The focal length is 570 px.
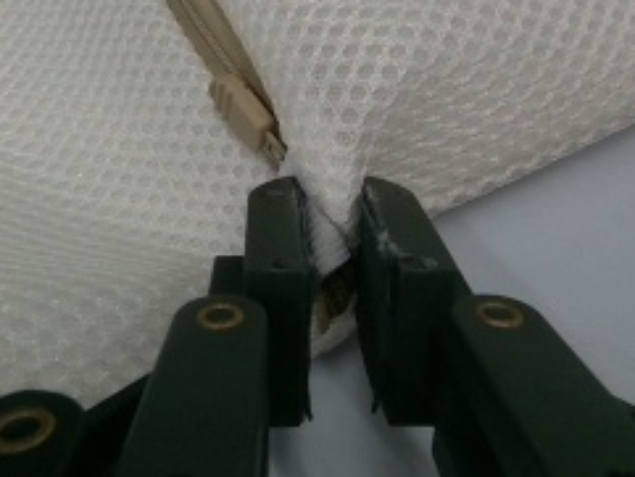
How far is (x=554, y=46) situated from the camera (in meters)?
0.10

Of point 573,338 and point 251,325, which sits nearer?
point 251,325

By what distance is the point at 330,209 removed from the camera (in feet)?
0.30

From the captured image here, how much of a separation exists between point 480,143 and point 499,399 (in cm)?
5.3

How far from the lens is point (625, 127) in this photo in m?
0.10

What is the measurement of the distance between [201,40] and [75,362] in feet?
0.22

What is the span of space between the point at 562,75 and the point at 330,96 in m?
0.04

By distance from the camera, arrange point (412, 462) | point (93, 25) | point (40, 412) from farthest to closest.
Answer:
1. point (93, 25)
2. point (412, 462)
3. point (40, 412)

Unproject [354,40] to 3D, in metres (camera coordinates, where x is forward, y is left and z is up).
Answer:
(0.095, -0.006, 0.033)

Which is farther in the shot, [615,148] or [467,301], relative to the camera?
[615,148]

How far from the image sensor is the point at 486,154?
0.10 meters

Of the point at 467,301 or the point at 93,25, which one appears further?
the point at 93,25

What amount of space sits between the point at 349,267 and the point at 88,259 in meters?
0.04

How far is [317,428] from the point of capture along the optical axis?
0.10 m

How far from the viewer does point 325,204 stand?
9.3 centimetres

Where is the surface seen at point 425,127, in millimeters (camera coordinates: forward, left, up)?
(96, -18, 19)

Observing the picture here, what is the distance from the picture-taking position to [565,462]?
1.97 inches

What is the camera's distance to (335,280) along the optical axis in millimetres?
93

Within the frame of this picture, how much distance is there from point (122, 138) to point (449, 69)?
0.06 meters

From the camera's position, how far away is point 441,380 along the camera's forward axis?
0.07 m

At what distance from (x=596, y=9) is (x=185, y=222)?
0.08 metres

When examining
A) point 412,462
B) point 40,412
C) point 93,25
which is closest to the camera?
point 40,412

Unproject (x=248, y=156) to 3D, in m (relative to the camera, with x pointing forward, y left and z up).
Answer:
(0.102, 0.012, 0.015)
